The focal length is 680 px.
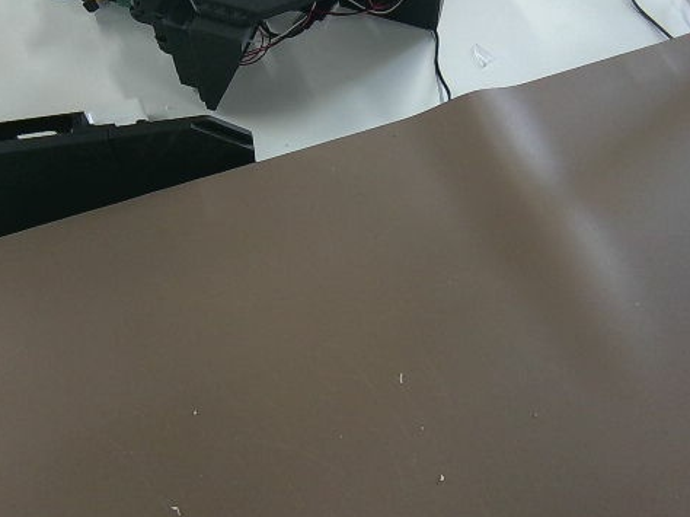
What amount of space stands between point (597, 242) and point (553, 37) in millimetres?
326

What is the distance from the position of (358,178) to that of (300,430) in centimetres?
20.5

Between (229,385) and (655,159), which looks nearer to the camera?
(229,385)

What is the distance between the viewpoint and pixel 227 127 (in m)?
0.525

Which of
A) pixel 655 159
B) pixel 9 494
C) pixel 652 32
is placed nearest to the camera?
pixel 9 494

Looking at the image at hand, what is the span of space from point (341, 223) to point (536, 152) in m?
0.179

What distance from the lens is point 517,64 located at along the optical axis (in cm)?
74.7

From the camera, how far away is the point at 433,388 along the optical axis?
492 millimetres

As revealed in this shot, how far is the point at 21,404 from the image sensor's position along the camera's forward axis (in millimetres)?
468

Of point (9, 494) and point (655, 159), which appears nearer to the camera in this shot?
point (9, 494)

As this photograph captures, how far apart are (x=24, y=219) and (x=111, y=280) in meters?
0.135

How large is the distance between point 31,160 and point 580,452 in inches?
17.81

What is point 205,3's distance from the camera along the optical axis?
1.912 feet

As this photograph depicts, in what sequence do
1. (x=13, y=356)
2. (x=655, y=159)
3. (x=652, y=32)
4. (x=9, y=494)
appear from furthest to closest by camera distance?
(x=652, y=32), (x=655, y=159), (x=13, y=356), (x=9, y=494)

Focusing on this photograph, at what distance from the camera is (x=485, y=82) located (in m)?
0.733

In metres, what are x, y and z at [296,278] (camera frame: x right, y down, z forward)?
(-0.037, 0.015, 0.517)

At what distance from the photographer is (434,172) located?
0.560 m

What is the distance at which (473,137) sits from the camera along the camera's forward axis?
574 mm

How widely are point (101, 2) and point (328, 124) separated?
295mm

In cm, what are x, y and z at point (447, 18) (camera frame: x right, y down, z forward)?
(11.7, -27.4, 76.6)

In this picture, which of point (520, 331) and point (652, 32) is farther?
point (652, 32)

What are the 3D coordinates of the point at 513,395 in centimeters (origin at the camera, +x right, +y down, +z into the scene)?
(12.0, 9.8, 49.4)

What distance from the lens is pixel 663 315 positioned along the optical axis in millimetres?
525
